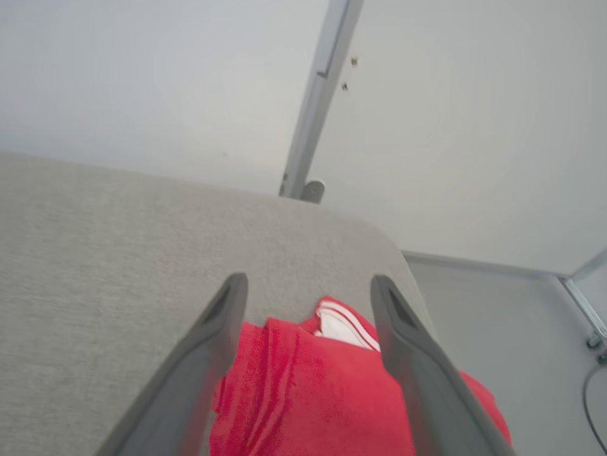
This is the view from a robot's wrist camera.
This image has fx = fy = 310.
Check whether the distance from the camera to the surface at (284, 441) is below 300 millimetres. yes
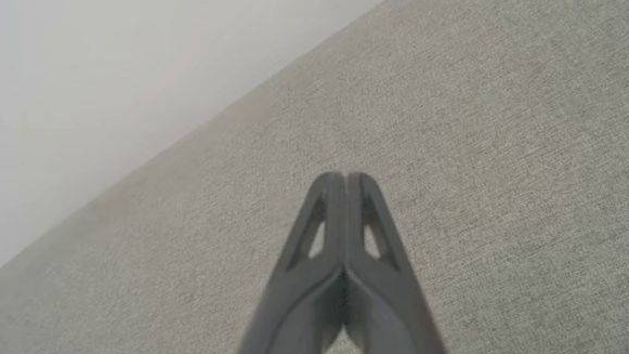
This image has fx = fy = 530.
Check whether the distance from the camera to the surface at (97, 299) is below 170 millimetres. no
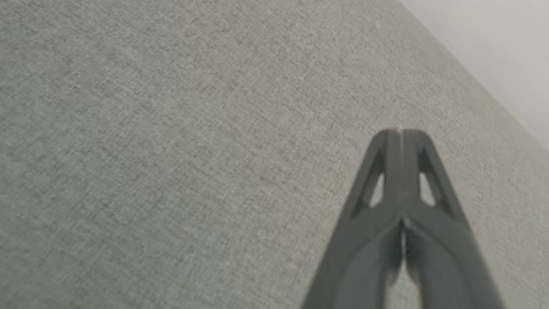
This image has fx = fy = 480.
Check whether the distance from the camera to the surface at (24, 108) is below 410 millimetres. yes
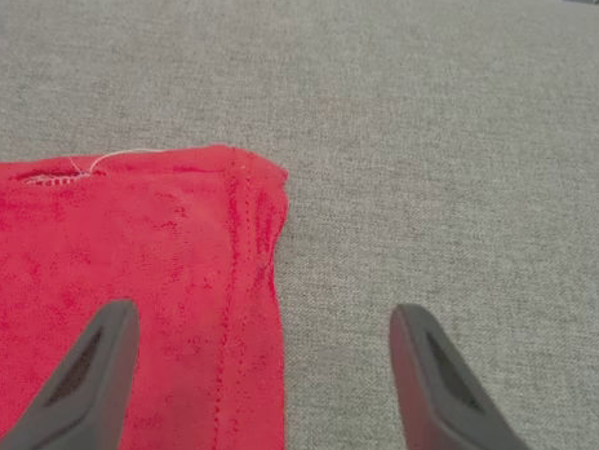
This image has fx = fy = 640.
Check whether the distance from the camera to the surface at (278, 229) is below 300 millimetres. yes
